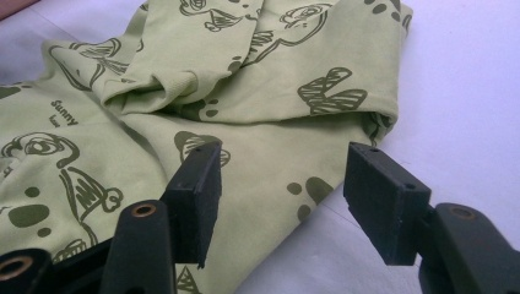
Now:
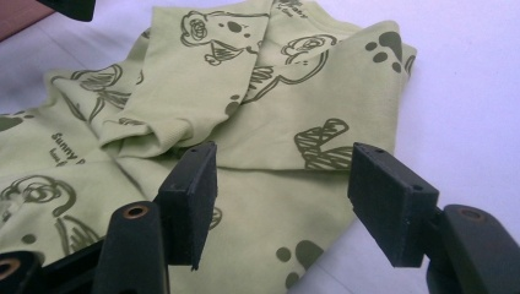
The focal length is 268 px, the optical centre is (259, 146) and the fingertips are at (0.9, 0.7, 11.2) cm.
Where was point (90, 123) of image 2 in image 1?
[90, 88]
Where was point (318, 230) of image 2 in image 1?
[326, 170]
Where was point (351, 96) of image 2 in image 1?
[352, 46]
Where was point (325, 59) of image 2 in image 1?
[324, 19]
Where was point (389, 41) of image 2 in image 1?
out of view
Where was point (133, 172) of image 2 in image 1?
[136, 125]
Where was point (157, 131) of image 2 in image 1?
[162, 80]
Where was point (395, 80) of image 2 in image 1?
[395, 28]
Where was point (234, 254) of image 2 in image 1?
[245, 189]
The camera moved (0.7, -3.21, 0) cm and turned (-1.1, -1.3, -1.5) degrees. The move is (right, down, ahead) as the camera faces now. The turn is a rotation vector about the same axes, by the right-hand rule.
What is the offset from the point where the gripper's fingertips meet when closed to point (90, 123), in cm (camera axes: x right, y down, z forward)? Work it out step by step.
In image 1: (90, 88)
Lens distortion: small
Without the rotation = (90, 88) rotated by (1.1, 1.3, 1.5) degrees = (99, 79)
Parallax in y = 79 - 123 = -44 px
Pixels from centre = 79 - 146 = -67 px
Depth = (focal length × move down - pixels from centre × move ahead) / parallax = (268 × (-3.21) - (-67) × 0) / (-44) = (-860.28 - 0) / (-44) = -860.28 / (-44) = 19.6 cm
Right of the camera ≈ -12.6 cm
Down from the camera ≈ -1.7 cm
From the fingertips = (right, down, depth) - fingertips = (-12.6, -1.7, 19.6) - (0.9, 0.7, 11.2) = (-13.5, -2.4, 8.4) cm
Between the fingers? no
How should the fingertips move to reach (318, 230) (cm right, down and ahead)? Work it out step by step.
In image 1: (326, 170)
Lens distortion: small
Without the rotation = (326, 170) rotated by (1.1, 1.3, 1.5) degrees = (332, 167)
Parallax in y = 167 - 230 = -63 px
Pixels from centre = 167 - 146 = 21 px
Depth = (focal length × move down - pixels from centre × move ahead) / parallax = (268 × (-3.21) - 21 × 0) / (-63) = (-860.28 - 0) / (-63) = -860.28 / (-63) = 13.7 cm
Right of the camera = (x - centre x) × depth / focal length = (318 - 259) × 13.7 / 268 = 3.0 cm
Down from the camera = (y - centre y) × depth / focal length = (230 - 146) × 13.7 / 268 = 4.3 cm
From the fingertips = (right, down, depth) - fingertips = (3.0, 4.3, 13.7) - (0.9, 0.7, 11.2) = (2.1, 3.6, 2.5) cm
Between the fingers? no
